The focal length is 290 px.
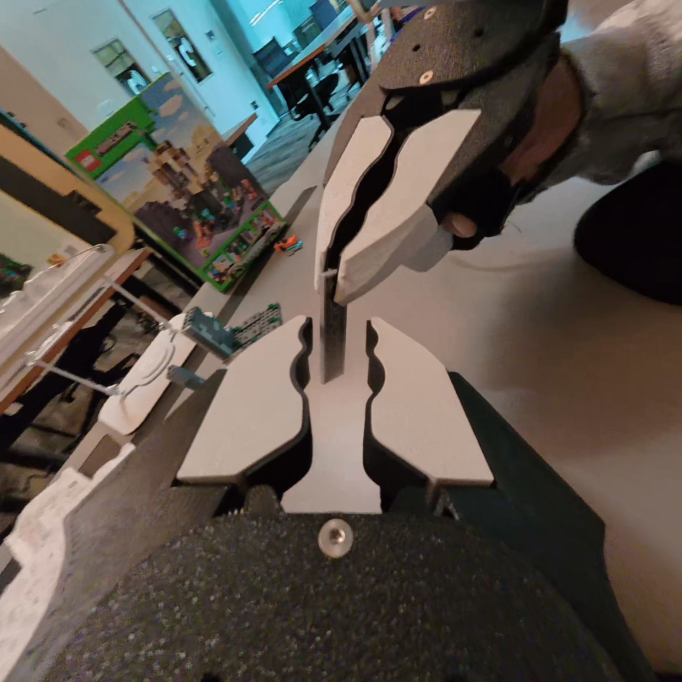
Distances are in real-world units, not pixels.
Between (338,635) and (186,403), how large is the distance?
6.3 cm

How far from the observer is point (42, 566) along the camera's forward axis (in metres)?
0.317

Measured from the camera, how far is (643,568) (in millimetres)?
128

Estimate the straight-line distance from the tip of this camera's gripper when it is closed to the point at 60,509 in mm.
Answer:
466

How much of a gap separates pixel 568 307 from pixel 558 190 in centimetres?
14.5

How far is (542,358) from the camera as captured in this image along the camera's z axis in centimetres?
19.9

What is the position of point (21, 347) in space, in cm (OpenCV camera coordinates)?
(-40.0, 0.8, 35.7)

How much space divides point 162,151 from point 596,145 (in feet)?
1.717

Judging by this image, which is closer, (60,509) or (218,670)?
(218,670)

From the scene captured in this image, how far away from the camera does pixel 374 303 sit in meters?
0.318

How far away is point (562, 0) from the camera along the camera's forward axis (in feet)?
0.353

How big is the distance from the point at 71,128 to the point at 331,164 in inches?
205.05

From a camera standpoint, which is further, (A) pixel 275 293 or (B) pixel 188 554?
(A) pixel 275 293

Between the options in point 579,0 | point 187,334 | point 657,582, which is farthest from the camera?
point 579,0

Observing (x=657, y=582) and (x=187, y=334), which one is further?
(x=187, y=334)

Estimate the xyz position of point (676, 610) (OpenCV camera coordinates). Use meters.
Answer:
(0.138, 0.111, 0.117)

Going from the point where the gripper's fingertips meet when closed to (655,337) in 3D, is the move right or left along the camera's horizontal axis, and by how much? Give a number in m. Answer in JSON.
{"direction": "right", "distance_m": 0.192}

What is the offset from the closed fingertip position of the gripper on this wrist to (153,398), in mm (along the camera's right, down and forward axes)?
(-283, 96, 291)

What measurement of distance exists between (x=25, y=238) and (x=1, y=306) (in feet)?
0.309

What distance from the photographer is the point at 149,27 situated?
389.4 cm

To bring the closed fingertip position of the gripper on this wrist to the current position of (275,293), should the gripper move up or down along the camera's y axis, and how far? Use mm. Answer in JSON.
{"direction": "up", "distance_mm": 65}

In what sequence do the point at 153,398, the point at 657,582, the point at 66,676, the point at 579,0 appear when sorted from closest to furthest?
the point at 66,676
the point at 657,582
the point at 153,398
the point at 579,0

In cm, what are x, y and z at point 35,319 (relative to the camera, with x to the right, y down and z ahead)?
(-38.6, -2.7, 36.2)

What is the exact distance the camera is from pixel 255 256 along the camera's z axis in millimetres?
553

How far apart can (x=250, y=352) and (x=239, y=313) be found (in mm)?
388

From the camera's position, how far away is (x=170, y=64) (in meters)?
4.129

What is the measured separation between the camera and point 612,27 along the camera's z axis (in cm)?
14.2
